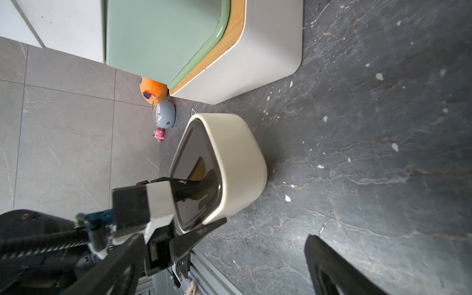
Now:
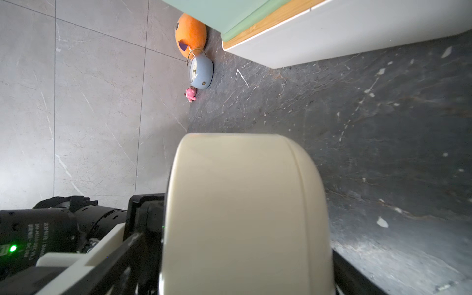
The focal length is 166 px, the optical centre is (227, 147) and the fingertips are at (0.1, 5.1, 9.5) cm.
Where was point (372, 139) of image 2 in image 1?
[272, 141]
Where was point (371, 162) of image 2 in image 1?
[274, 157]
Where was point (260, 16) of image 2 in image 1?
[185, 73]
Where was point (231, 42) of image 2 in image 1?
[174, 89]
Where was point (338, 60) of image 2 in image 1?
[247, 94]
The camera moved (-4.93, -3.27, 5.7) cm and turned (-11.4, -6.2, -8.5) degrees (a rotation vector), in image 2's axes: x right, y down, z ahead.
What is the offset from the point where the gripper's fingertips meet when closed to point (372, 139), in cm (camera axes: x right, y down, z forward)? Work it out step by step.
Match in image 1: (272, 141)
Lens distortion: small
Corrected for the turn = (272, 141) rotated by (11.4, 6.2, 8.5) degrees = (296, 115)
Parallax in x = 296 − 372 = -76 px
Pixels from centre = 296 − 227 = 69 px
Depth = (focal length × move right − pixels from centre × move ahead) ÷ parallax = (166 × (-4.93) − 69 × 5.7) ÷ (-76) = (-818.38 − 393.3) ÷ (-76) = -1211.68 ÷ (-76) = 15.9 cm
Right of the camera = (x − centre x) × depth ÷ focal length = (372 − 227) × 15.9 ÷ 166 = 13.9 cm
Down from the camera = (y − centre y) × depth ÷ focal length = (139 − 147) × 15.9 ÷ 166 = -0.8 cm
Offset = (right, down, depth) − fingertips = (13.9, -0.8, 15.9) − (0.1, 5.1, 9.5) = (13.8, -5.9, 6.4) cm
Would closing now pinch that exact spot? no
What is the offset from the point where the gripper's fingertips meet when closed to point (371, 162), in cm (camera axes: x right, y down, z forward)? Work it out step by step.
Match in image 1: (274, 157)
Lens distortion: small
Corrected for the turn = (274, 157) rotated by (11.4, 6.2, 8.5) degrees = (295, 132)
Parallax in x = 295 − 371 = -76 px
Pixels from centre = 295 − 227 = 68 px
Depth = (focal length × move right − pixels from centre × move ahead) ÷ parallax = (166 × (-4.93) − 68 × 5.7) ÷ (-76) = (-818.38 − 387.6) ÷ (-76) = -1205.98 ÷ (-76) = 15.9 cm
Right of the camera ≈ 13.9 cm
Down from the camera ≈ 1.3 cm
Offset = (right, down, depth) − fingertips = (13.9, 1.3, 15.9) − (0.1, 5.1, 9.5) = (13.8, -3.8, 6.4) cm
Would closing now pinch that exact spot? no
